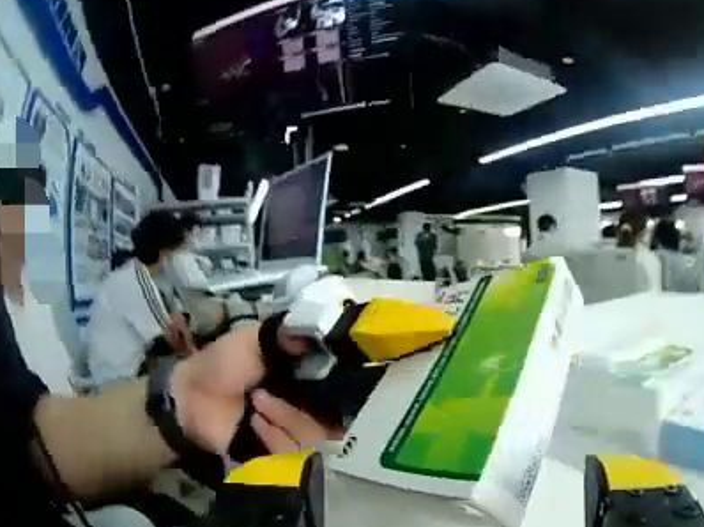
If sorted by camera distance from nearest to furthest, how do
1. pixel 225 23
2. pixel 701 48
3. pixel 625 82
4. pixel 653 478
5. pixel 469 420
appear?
pixel 653 478 < pixel 469 420 < pixel 225 23 < pixel 701 48 < pixel 625 82

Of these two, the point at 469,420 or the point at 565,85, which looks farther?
the point at 565,85

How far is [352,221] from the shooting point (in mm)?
5476

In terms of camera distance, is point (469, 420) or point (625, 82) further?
point (625, 82)

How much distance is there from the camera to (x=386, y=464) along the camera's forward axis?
0.113 metres

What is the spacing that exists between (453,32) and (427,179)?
102.15 inches

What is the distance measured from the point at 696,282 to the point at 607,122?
2.636 m

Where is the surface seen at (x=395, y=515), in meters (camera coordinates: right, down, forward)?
(0.017, 0.149, 0.186)

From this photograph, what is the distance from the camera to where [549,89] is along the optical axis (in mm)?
2966

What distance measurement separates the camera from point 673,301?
2.265 feet

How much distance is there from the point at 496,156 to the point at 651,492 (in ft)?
16.989

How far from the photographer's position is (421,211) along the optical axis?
205.92 inches

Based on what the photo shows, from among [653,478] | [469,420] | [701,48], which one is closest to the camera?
[653,478]

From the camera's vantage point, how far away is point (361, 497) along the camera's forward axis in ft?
0.689

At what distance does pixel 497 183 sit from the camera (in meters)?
4.848

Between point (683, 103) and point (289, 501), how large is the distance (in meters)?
4.424

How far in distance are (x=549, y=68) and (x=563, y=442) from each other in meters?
3.723

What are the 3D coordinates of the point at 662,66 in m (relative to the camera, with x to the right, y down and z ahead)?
(2.693, -1.989, 2.233)

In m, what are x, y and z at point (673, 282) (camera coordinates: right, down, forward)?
(2.081, 0.089, 1.793)

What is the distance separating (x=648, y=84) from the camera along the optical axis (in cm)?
257.0

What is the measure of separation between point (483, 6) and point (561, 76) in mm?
1301

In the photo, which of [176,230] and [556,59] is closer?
[176,230]

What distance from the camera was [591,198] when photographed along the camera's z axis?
4.155m
